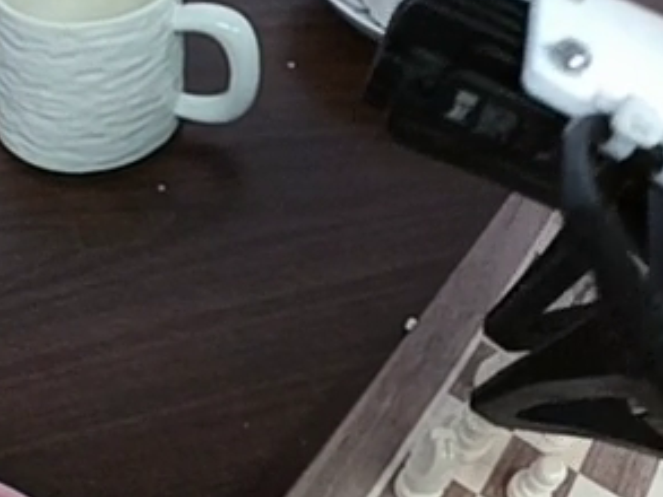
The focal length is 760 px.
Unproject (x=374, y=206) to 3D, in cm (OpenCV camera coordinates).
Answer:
(2.1, -2.1, 37.5)

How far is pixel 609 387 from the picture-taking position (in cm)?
16.3

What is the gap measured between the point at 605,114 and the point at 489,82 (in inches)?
0.81

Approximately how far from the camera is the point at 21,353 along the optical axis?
11.45 inches

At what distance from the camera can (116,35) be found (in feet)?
0.996

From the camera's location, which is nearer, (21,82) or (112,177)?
(21,82)

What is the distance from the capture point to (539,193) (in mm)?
142

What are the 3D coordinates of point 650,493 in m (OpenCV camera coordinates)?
(0.124, 0.096, 0.268)

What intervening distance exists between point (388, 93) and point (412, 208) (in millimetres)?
248

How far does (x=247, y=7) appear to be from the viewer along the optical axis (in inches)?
18.45

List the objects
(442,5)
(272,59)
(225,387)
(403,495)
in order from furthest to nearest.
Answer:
(272,59) → (225,387) → (403,495) → (442,5)

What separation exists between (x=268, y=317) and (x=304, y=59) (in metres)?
0.184

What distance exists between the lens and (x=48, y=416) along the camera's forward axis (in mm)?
276

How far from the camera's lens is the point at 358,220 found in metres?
0.367

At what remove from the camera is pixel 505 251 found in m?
0.337

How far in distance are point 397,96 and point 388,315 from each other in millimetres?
211

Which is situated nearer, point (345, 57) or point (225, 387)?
point (225, 387)

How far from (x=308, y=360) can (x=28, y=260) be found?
0.132 metres

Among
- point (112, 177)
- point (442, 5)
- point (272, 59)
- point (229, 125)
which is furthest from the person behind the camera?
point (272, 59)

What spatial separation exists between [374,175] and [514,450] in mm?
169

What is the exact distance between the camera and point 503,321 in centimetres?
22.9

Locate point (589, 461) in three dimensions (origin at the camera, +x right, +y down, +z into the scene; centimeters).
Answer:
(9.9, 8.2, 27.4)

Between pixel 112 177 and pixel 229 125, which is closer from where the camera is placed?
pixel 112 177
